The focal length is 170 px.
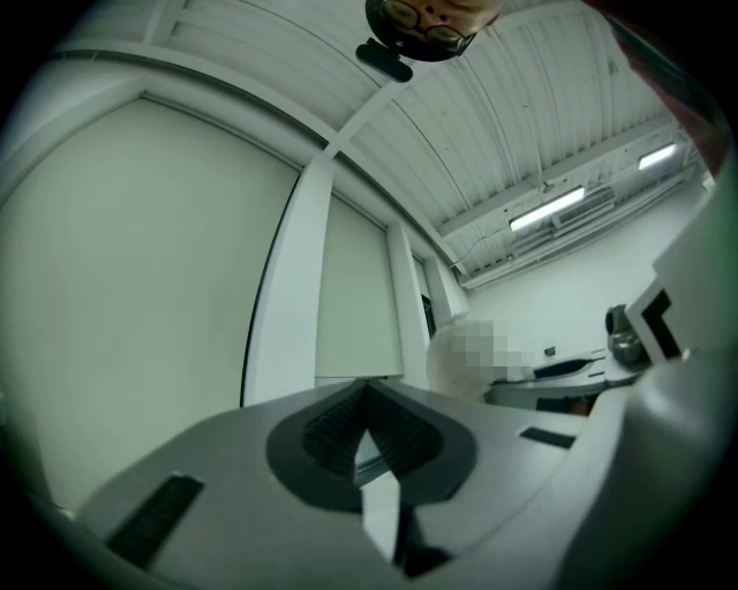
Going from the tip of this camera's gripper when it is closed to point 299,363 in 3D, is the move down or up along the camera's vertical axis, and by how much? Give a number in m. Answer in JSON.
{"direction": "down", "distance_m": 0.189}

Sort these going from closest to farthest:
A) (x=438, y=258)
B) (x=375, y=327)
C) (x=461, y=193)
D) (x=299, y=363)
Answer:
(x=299, y=363) → (x=375, y=327) → (x=461, y=193) → (x=438, y=258)

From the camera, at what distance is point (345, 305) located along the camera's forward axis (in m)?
1.05

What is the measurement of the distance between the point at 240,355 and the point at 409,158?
1.99 metres

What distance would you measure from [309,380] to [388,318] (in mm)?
834

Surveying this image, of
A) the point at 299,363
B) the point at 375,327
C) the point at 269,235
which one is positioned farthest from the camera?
the point at 375,327

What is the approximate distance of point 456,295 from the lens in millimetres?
2452

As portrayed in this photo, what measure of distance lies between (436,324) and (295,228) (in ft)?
5.96

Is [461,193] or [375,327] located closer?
[375,327]

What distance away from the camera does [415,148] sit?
4.258 ft

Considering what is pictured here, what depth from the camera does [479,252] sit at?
104.96 inches

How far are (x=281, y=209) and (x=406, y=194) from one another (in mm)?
1393

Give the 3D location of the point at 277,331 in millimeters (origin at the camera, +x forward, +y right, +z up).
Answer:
(563, -324, -123)

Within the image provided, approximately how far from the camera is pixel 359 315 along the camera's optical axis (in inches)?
43.60

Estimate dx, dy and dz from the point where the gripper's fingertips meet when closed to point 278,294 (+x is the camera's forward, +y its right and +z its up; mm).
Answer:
(504, -352, 62)

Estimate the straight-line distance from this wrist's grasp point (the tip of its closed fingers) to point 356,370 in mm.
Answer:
915

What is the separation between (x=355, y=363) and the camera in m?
0.95

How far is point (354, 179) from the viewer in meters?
1.33

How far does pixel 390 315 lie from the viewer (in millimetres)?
1353

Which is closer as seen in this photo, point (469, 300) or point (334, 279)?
point (334, 279)

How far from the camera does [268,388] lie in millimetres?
470

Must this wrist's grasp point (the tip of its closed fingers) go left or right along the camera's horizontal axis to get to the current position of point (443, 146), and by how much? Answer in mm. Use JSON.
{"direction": "right", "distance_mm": 695}

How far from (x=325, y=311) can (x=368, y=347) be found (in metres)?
0.36

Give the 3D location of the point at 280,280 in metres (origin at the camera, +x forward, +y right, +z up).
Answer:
(0.637, -0.348, 0.063)

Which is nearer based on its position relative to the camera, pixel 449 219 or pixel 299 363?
pixel 299 363

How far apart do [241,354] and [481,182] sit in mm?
2567

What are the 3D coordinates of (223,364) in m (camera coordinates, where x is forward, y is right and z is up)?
(0.515, -0.552, -0.258)
